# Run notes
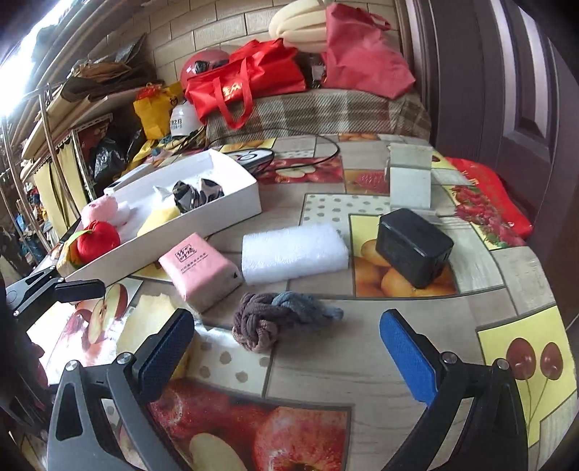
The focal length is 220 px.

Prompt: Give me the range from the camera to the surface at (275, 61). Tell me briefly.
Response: 50.7 cm or so.

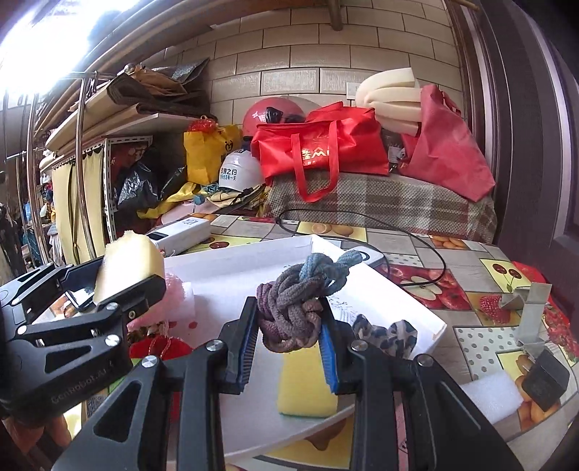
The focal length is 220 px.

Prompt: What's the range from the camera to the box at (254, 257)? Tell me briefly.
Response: It's roughly 32.1 cm from the lens.

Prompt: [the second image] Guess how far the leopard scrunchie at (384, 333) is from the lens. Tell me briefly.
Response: Estimated at 14.2 cm.

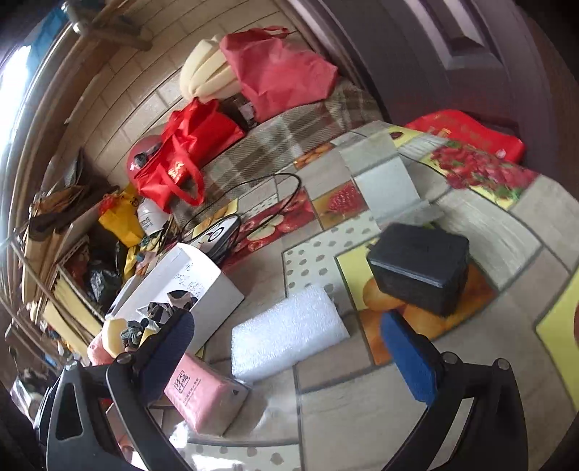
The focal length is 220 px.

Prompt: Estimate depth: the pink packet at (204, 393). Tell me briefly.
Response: The depth is 12.9 cm.

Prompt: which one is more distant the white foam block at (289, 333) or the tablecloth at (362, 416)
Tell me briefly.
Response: The white foam block.

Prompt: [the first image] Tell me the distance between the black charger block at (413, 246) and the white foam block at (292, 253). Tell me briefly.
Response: Just about 9.9 cm.

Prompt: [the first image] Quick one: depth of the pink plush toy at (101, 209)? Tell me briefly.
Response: Maybe 25.9 cm.

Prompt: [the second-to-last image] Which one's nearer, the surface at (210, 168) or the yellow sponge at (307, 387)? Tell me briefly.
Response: The yellow sponge at (307, 387) is nearer the lens.

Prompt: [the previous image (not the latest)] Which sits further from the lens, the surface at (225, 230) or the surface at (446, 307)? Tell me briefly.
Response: The surface at (225, 230) is the farther one.

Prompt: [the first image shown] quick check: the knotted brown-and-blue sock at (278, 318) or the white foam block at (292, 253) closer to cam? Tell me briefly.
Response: That would be the knotted brown-and-blue sock.

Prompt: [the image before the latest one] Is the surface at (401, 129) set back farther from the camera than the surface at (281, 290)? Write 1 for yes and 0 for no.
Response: 1

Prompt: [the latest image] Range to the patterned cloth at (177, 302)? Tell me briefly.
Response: That's 20.5 cm.

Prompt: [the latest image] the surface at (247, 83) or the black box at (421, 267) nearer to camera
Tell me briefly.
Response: The black box at (421, 267) is closest.

